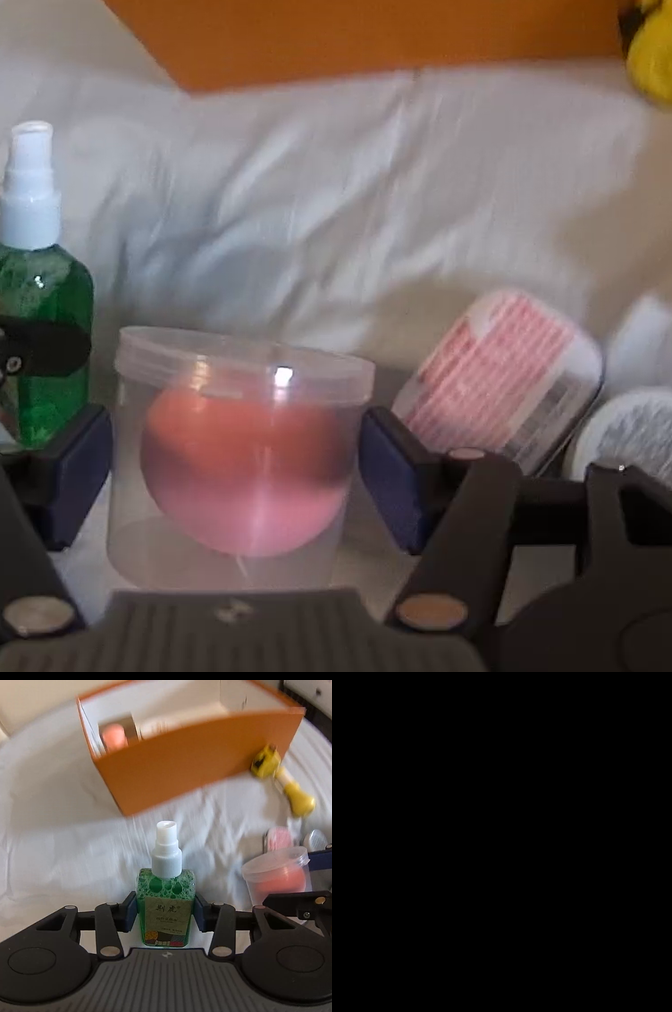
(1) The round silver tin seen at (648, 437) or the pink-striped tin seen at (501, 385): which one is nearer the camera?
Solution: the round silver tin
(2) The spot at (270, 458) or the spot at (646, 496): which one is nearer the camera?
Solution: the spot at (646, 496)
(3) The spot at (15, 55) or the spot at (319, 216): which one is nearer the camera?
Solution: the spot at (319, 216)
